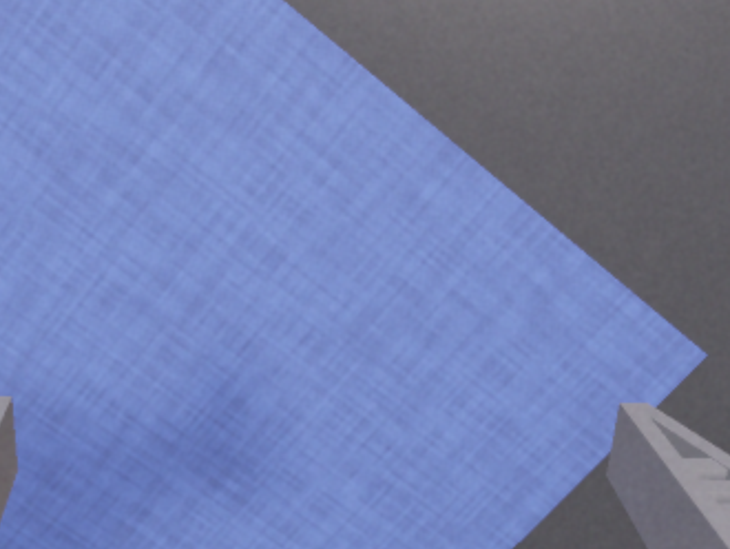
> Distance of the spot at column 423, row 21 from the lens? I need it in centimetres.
about 26.4 cm
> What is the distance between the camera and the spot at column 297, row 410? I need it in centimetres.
about 29.0 cm
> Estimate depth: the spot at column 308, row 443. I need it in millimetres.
about 293 mm
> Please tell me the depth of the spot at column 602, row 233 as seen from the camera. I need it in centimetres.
about 28.5 cm
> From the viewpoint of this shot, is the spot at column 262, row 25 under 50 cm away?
yep
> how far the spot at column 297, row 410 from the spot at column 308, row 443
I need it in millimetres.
about 11 mm
